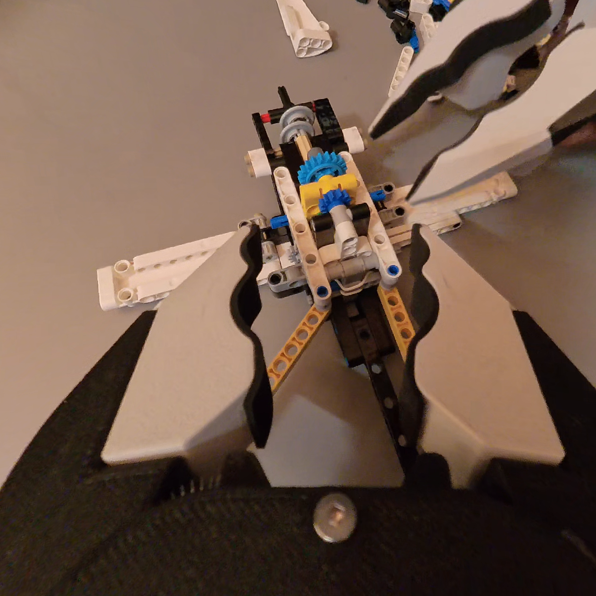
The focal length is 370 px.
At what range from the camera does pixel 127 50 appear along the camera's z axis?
0.789 ft

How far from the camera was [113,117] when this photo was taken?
230mm

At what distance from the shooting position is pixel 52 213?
0.22m

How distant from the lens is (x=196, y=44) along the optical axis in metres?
0.24

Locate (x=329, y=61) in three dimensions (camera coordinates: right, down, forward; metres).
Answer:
(0.022, -0.161, 0.233)

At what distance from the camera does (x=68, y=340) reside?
202 millimetres

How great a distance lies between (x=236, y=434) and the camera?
0.237 feet

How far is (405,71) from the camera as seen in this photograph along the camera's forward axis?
223 mm

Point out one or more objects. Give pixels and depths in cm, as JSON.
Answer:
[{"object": "white wing", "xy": [151, 270], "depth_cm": 20.3}, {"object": "brick model", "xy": [325, 209], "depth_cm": 15.0}, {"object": "grey tabletop", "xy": [94, 115], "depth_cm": 23.1}, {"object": "loose white panel", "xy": [297, 16], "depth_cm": 23.9}]

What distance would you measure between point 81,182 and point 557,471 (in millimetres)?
250

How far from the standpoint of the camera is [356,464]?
0.593 ft

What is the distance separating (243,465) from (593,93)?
163 mm

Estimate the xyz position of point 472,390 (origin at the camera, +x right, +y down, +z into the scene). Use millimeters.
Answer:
(35, 18, 71)
